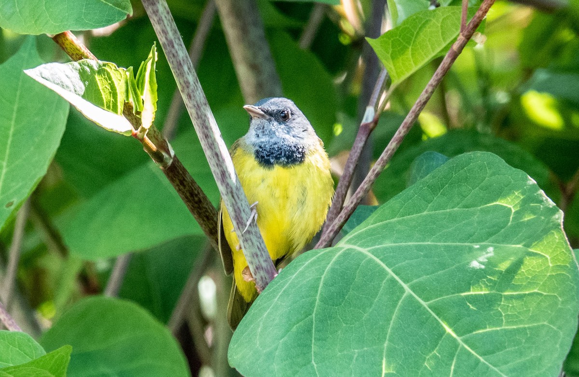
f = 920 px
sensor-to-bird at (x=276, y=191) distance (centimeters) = 42.3
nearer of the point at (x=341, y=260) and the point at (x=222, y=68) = point at (x=341, y=260)
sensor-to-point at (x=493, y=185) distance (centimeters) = 29.7
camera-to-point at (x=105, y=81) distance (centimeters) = 28.1
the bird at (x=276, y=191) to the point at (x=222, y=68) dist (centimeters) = 8.5
